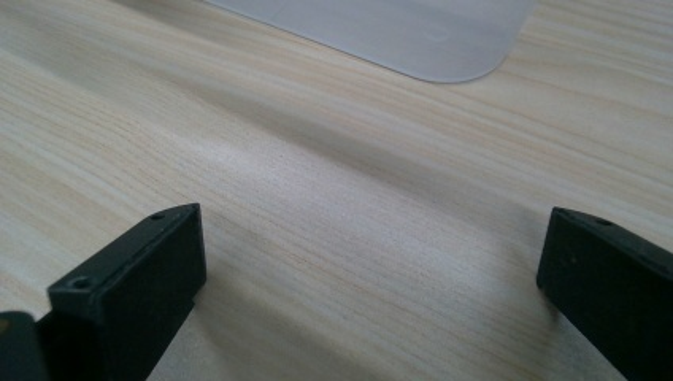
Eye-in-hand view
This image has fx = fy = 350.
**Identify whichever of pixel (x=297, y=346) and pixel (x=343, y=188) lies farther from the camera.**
pixel (x=343, y=188)

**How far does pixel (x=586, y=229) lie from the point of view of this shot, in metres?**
approximately 0.069 metres

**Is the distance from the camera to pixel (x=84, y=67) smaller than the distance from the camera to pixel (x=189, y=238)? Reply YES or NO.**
NO

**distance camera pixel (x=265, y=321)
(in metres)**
approximately 0.091 metres

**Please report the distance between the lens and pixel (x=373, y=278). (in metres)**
approximately 0.096 metres

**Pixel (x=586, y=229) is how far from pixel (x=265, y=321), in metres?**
approximately 0.077 metres

